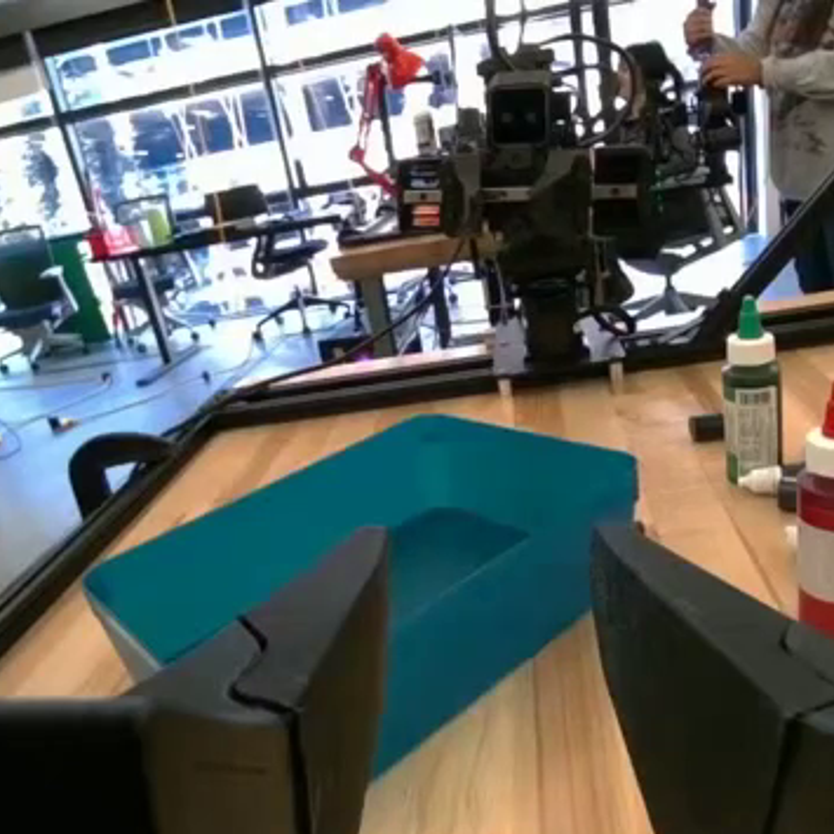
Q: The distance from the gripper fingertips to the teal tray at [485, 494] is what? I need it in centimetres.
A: 38.8
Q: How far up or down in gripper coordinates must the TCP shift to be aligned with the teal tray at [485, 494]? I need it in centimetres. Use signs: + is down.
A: 15.3
